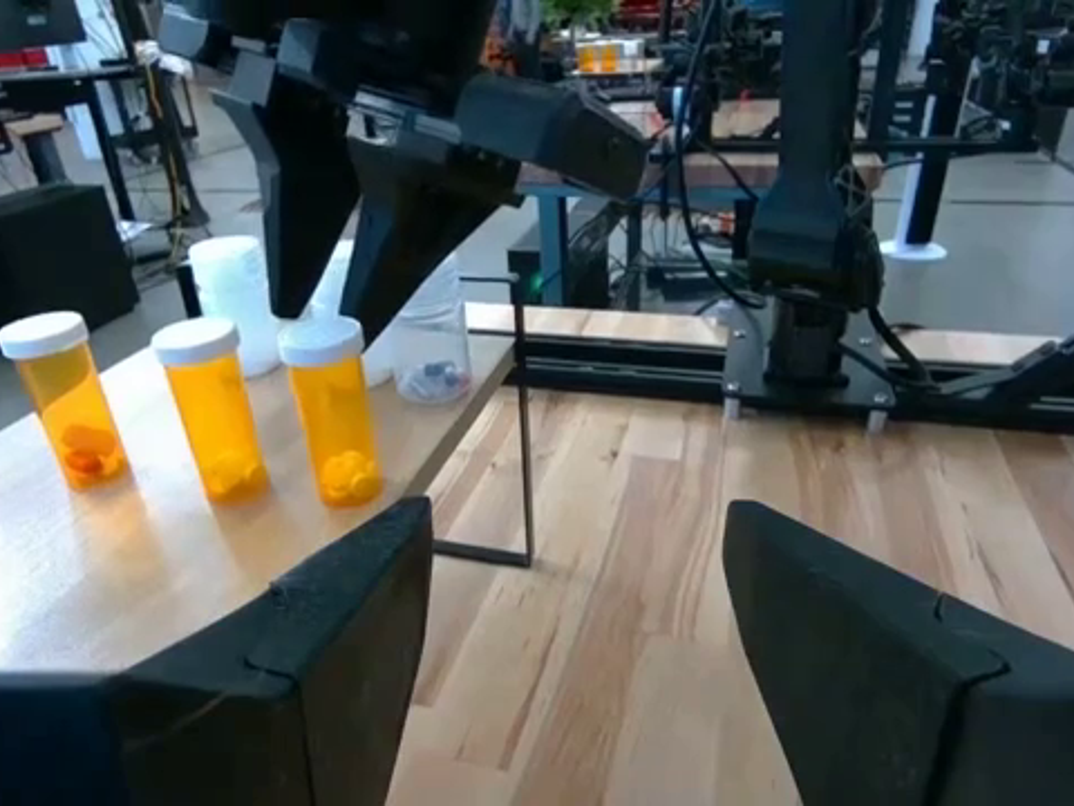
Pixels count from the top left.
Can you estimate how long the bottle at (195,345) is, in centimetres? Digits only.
6.3
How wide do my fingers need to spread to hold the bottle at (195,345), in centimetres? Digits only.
2.1
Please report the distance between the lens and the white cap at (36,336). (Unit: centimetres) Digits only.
24.2
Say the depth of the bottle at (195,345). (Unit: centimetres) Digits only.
22.9
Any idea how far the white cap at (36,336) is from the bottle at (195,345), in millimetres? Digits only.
61
